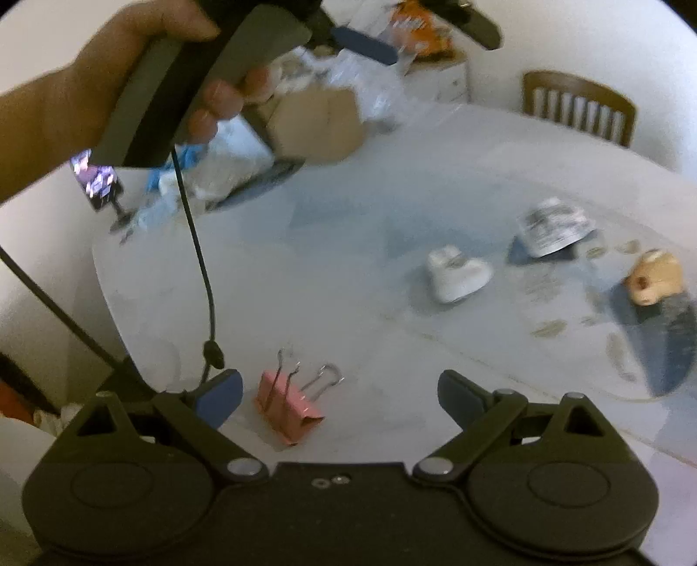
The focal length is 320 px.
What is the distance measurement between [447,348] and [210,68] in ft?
0.812

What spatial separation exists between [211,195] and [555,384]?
0.526 m

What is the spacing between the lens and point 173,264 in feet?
1.332

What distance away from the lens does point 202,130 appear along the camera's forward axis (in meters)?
0.141

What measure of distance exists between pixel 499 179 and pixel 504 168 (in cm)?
3.7

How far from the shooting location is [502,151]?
0.440m

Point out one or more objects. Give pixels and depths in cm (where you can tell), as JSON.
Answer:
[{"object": "pink binder clip", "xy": [287, 407], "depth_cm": 22.4}, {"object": "stand", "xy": [123, 216], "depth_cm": 58.2}, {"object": "tan toy", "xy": [654, 278]}, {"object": "clear packet", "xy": [551, 227]}]

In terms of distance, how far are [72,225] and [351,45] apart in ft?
2.787

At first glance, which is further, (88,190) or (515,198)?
(88,190)

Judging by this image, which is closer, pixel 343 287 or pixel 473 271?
pixel 473 271

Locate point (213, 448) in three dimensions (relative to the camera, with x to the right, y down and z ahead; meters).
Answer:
(-0.028, 0.033, 0.062)

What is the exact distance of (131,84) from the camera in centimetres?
10.6

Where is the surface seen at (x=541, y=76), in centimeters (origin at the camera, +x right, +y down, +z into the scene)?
(72.8, -80.3, 79.6)

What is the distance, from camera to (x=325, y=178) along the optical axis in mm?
469

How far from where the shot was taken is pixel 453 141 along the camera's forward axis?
481 mm

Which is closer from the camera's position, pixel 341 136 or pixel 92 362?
pixel 341 136

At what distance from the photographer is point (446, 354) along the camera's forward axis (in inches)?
9.59

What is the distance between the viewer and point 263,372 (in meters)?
0.247
